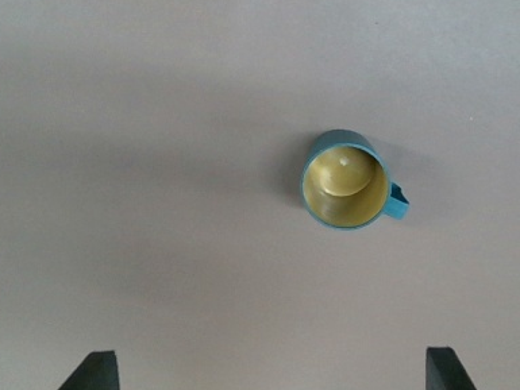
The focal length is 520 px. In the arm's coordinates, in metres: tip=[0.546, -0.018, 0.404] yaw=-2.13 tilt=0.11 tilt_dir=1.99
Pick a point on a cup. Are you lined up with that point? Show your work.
Cup: at (347, 186)
Where the gripper would land: (315, 156)
Error right in the picture ≈ 0.032 m
Error up in the picture ≈ -0.044 m
Picture right, in the arm's axes = (cos(yaw), sin(yaw)) = (cos(-2.13), sin(-2.13)) = (-0.531, -0.848)
Picture up, in the arm's axes = (-sin(yaw), cos(yaw)) = (0.848, -0.531)
Move = error right × picture right + error up × picture up = 0.032 × (-0.531, -0.848) + (-0.044) × (0.848, -0.531) = (-0.054, -0.004) m
Target = tip + move = (0.546, -0.018) + (-0.054, -0.004) = (0.492, -0.022) m
Distance to move = √((-0.054)² + (-0.004)²) = 0.054 m
Lined up (within 0.02 m)? 0.054 ≥ 0.02, so no
